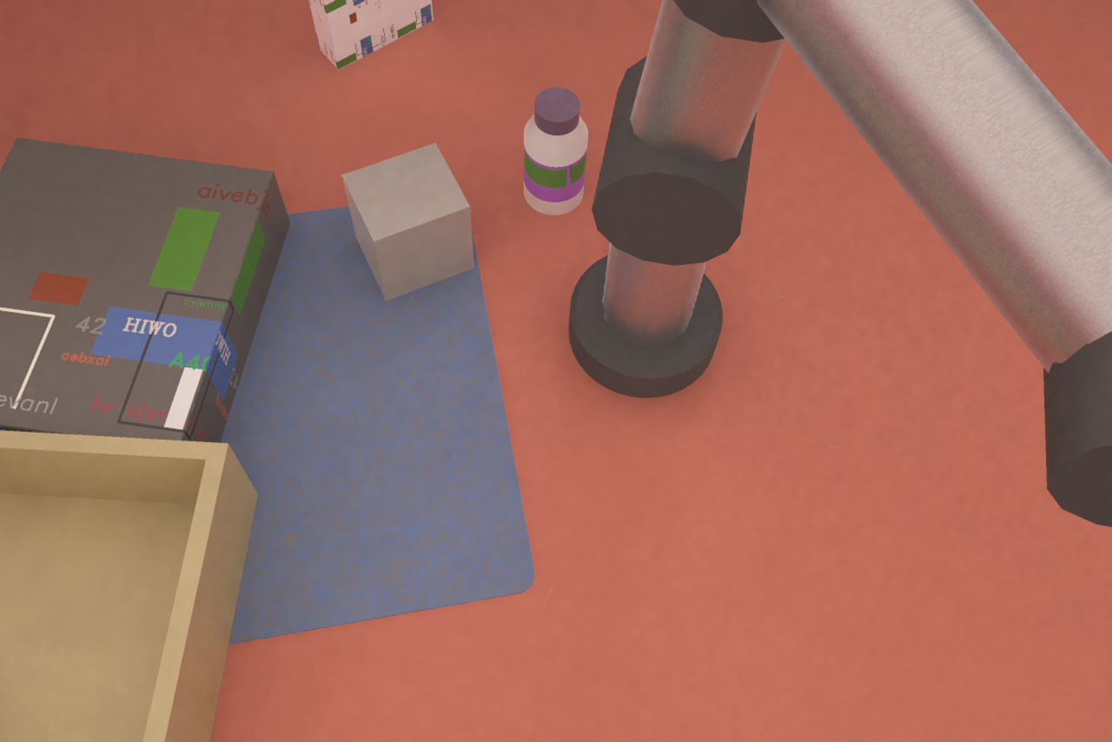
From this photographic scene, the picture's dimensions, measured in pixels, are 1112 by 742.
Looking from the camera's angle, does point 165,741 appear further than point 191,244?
No

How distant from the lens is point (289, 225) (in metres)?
0.751

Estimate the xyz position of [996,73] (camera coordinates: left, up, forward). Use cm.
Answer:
(-14.9, 10.1, 36.0)

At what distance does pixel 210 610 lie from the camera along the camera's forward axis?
1.885 ft

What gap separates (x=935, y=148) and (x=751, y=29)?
9.6 cm

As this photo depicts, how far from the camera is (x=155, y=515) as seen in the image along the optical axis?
25.33 inches

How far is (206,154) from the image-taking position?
2.560ft

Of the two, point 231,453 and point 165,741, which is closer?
point 165,741

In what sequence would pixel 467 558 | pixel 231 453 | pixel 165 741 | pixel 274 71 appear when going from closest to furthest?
1. pixel 165 741
2. pixel 231 453
3. pixel 467 558
4. pixel 274 71

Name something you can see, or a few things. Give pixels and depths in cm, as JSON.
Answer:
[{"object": "bottle", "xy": [555, 153], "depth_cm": 70.6}, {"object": "box", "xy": [129, 289], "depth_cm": 65.3}]

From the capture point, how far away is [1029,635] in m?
0.629

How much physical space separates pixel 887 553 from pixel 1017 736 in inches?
4.78

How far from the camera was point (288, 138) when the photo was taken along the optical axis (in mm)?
789

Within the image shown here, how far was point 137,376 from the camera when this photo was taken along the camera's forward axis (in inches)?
24.61

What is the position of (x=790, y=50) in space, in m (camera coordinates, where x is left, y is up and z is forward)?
(-0.186, 0.254, 0.846)

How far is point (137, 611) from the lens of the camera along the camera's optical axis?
61.6 centimetres

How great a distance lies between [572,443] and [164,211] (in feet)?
0.983

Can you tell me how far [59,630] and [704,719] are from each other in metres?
0.371
